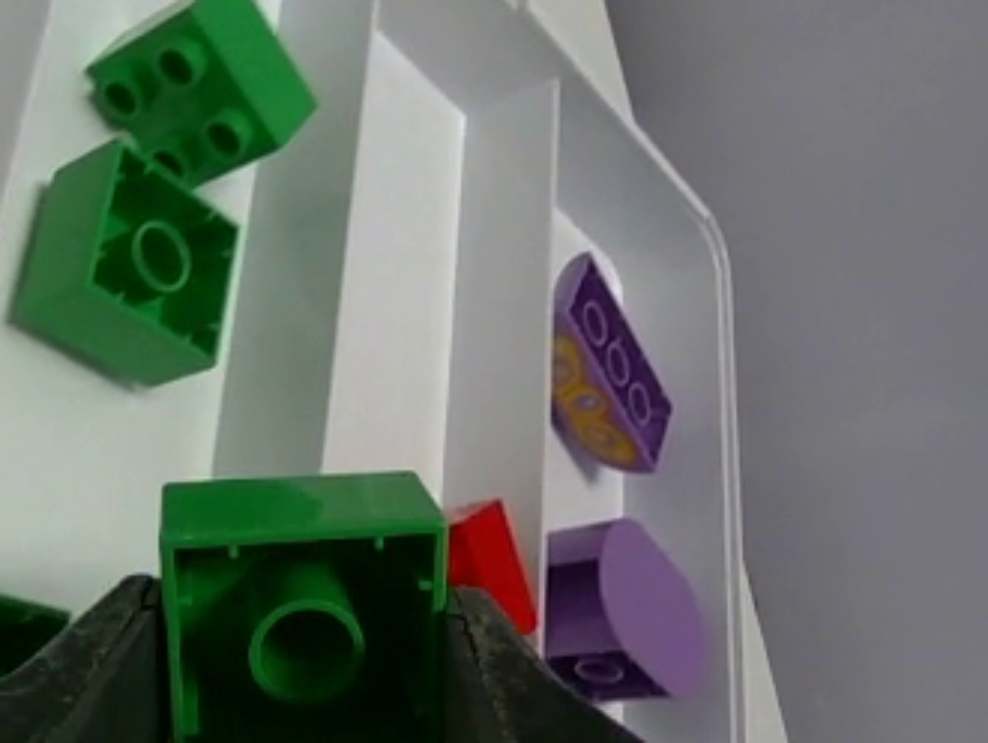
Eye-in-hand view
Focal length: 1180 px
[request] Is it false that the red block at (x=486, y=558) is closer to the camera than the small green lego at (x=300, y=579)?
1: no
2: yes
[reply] 2: yes
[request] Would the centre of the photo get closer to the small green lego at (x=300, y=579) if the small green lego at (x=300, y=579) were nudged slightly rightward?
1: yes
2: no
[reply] 1: yes
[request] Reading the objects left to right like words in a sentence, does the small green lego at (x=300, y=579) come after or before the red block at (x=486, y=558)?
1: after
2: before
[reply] 2: before
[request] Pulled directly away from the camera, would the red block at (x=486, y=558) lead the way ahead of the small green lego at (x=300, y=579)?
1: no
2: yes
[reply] 2: yes
